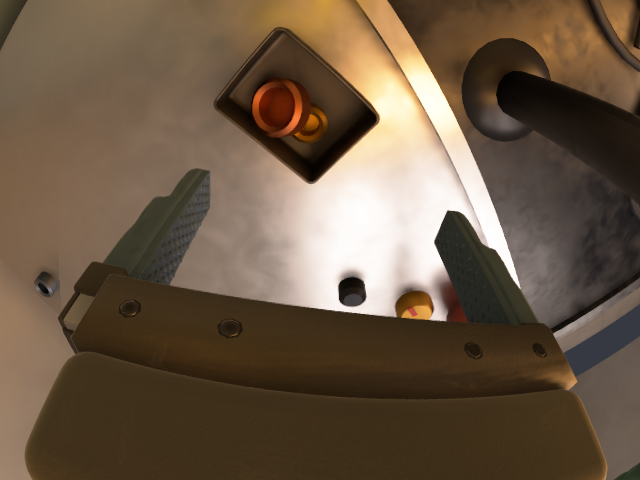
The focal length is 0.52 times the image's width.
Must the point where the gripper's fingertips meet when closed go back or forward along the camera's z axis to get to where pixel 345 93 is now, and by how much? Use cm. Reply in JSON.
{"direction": "forward", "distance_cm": 17.2}

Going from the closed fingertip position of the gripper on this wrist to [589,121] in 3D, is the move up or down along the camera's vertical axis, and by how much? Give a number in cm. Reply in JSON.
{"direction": "up", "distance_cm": 6.5}

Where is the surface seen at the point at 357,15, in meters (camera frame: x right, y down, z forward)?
(0.037, -0.223, 0.278)

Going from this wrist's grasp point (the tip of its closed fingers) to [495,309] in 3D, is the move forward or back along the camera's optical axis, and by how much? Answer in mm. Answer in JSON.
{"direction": "back", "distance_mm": 50}

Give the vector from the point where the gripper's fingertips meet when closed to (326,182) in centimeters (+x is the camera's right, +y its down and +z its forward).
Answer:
(0.3, -5.2, 23.5)

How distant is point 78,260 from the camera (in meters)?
0.46

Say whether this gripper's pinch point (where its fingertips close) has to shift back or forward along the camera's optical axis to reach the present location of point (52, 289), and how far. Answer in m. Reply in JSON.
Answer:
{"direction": "forward", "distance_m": 0.325}

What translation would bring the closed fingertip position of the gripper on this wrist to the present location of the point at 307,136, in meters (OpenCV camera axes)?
(-0.017, -0.091, 0.178)

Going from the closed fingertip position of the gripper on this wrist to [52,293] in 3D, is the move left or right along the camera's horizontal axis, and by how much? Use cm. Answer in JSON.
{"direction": "left", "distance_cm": 50.7}

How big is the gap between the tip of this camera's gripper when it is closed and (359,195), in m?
0.25

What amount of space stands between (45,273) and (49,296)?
0.04 meters

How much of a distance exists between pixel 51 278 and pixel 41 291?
0.138ft

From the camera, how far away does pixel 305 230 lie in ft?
1.40

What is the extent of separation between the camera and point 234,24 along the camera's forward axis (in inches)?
11.08

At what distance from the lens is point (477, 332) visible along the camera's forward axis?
6.8cm

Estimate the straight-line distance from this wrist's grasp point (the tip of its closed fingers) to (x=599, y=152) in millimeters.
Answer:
181

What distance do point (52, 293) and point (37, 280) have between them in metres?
0.04

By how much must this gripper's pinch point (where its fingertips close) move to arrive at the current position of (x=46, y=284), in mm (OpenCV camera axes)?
(-509, 97, 314)

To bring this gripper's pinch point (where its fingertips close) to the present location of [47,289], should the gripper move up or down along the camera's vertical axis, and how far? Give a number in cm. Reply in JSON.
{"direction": "down", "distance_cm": 11.1}

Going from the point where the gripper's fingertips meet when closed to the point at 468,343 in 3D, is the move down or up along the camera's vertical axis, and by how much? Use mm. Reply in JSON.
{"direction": "down", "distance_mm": 38}
